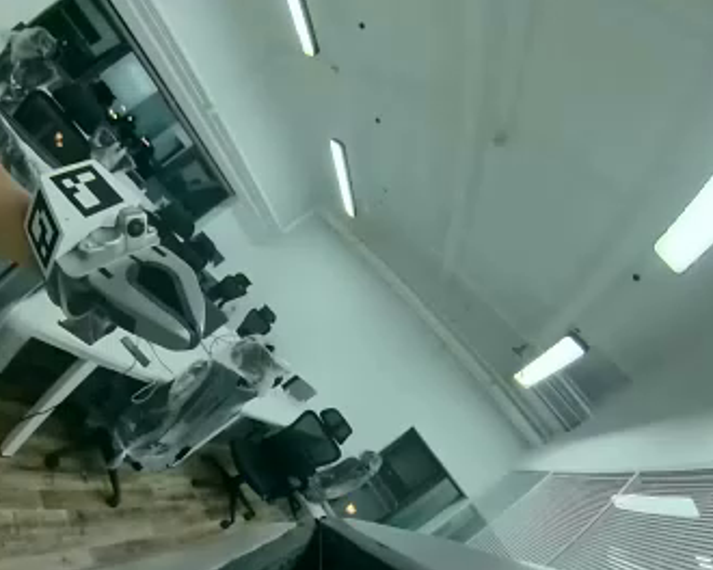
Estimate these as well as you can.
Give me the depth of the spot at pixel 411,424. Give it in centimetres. 451.7 centimetres
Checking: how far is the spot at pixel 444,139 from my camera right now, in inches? 133.3 inches
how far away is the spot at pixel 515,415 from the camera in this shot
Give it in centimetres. 410.8 centimetres
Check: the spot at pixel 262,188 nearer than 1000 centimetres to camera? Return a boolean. true
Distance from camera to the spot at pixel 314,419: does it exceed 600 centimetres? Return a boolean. false
